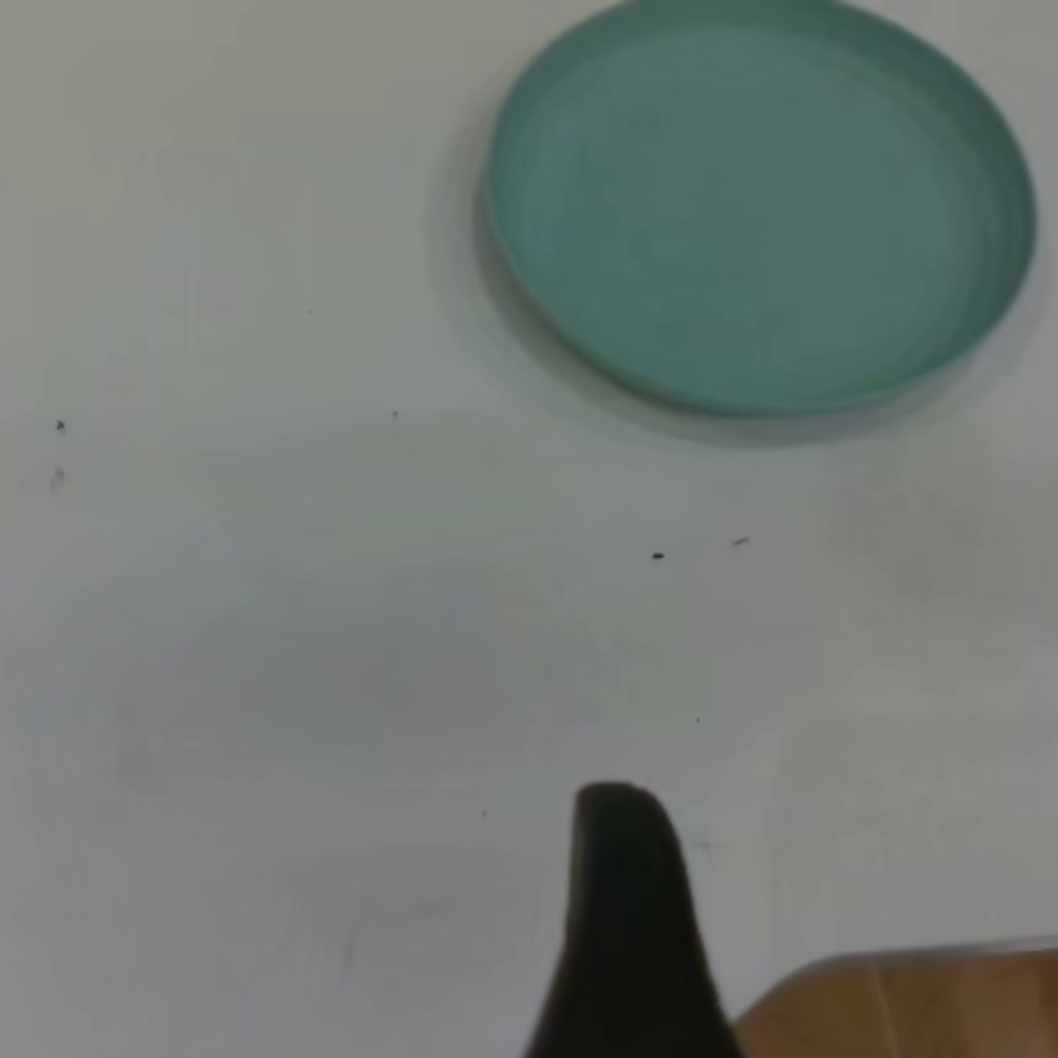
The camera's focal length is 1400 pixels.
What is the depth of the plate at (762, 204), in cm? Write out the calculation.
Physical size ≈ 19.9 cm
Edge pixels: (487, 207), (1034, 207)
Size in pixels = 1034 − 487 = 547 px
Distance from the camera = focal length × physical size / size in pixels = 1400 × 19.9 / 547 = 50.9 cm
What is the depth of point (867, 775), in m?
0.43
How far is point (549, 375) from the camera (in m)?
0.50
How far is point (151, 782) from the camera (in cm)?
43.2
